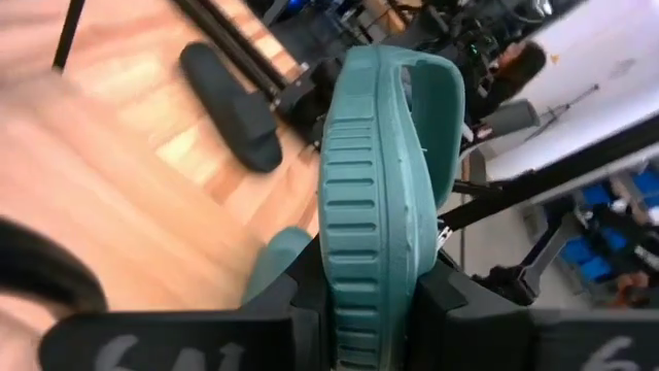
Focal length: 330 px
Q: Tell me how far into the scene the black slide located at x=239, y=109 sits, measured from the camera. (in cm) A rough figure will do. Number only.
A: 52
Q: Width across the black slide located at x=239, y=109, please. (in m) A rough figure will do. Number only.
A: 0.09
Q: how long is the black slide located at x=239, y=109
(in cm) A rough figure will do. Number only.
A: 25
